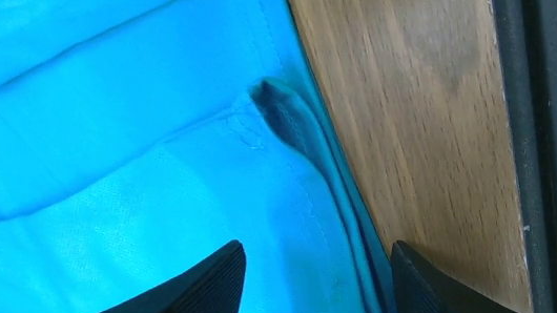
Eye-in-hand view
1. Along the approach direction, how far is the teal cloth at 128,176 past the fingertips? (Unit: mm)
Roughly 51 mm ahead of the tips.
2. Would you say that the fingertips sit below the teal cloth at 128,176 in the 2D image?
Yes.
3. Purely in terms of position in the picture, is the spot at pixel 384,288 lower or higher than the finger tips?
In the picture, the spot at pixel 384,288 appears lower than the finger tips.
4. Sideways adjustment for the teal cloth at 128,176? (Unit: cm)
About 9 cm to the left.
